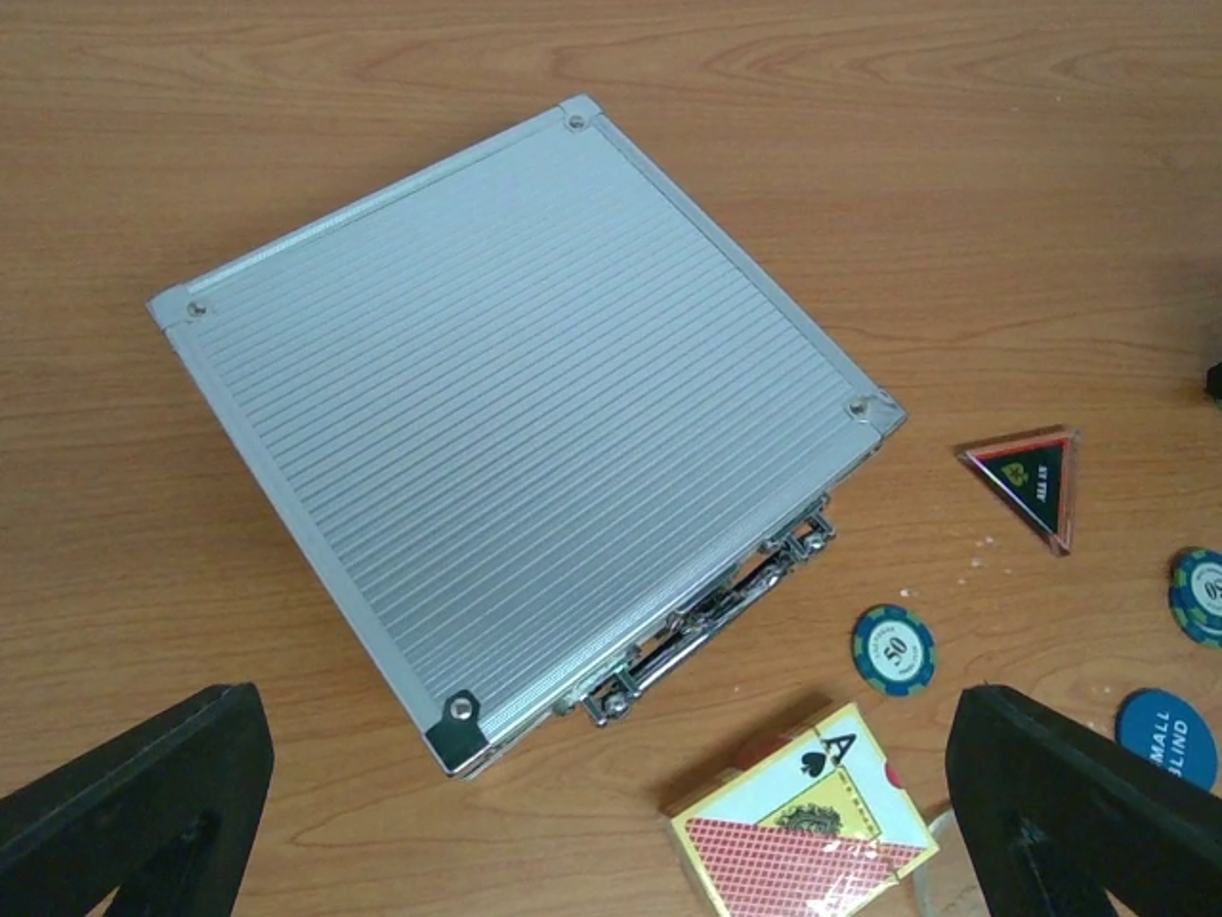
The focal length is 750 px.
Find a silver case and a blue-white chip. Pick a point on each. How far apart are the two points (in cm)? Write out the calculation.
Silver case: at (527, 409), depth ≈ 26.4 cm
Blue-white chip: at (892, 640), depth ≈ 33.5 cm
Gap across the image ≈ 18.6 cm
Depth gap = 33.5 − 26.4 = 7.1 cm
Total distance = √(gap across the image² + depth gap²) = √(18.6² + 7.1²) = 19.9 cm
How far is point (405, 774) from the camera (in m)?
0.290
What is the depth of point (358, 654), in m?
0.302
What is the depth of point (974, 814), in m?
0.089
